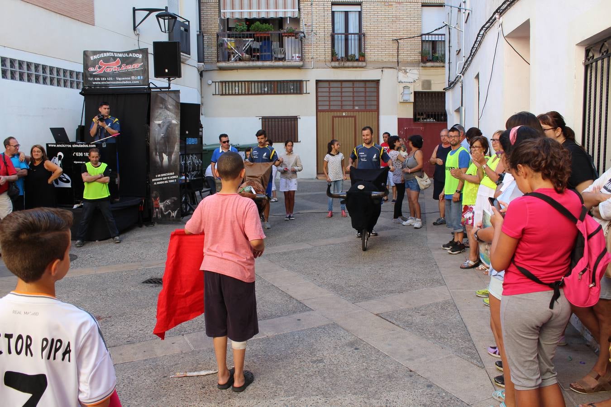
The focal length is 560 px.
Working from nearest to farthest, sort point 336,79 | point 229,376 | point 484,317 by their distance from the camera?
1. point 229,376
2. point 484,317
3. point 336,79

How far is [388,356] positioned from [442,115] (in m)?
20.0

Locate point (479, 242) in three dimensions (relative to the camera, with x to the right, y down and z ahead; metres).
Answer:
(1.62, 0.36, 5.23)

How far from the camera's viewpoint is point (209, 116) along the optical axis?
22.9 metres

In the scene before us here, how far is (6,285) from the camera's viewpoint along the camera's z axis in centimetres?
703

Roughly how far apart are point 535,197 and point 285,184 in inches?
347

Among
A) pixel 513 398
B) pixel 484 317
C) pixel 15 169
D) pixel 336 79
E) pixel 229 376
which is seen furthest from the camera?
pixel 336 79

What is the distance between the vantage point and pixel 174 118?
1105 cm

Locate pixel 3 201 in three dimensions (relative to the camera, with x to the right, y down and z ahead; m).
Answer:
(-4.69, -0.03, 8.76)

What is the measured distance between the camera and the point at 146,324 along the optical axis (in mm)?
5430

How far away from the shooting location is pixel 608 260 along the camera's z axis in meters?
2.81

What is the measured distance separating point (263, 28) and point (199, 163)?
11.7 meters

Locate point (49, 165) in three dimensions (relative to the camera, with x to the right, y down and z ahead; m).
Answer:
(-4.41, -0.65, 9.71)

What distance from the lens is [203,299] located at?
405 centimetres

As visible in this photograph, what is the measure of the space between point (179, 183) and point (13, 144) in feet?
9.83

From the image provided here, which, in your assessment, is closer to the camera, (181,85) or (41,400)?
(41,400)

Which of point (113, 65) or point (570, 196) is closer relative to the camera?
point (570, 196)

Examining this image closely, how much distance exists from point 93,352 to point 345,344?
302cm

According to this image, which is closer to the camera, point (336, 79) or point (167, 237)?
point (167, 237)

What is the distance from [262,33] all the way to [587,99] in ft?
61.0

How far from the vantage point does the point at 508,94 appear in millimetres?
8812

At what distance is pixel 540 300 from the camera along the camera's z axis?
2801 millimetres

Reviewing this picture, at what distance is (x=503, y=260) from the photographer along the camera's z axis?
2848mm
